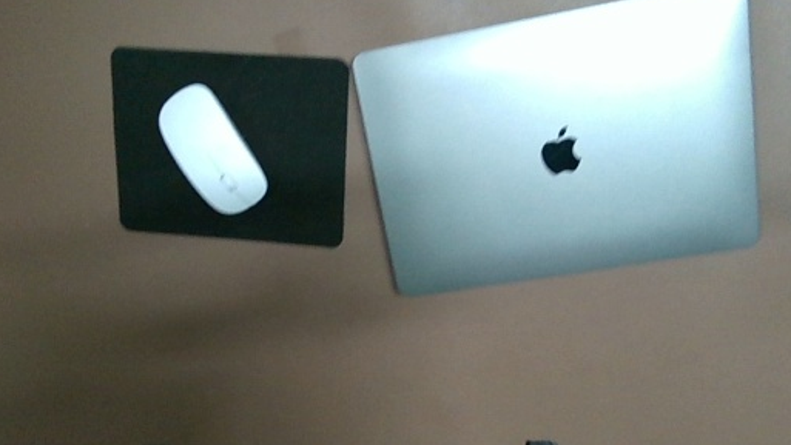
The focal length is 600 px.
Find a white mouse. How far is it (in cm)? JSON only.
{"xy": [213, 148], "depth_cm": 49.6}
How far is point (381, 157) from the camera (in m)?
0.498
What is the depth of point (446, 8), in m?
0.469
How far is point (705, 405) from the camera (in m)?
0.529
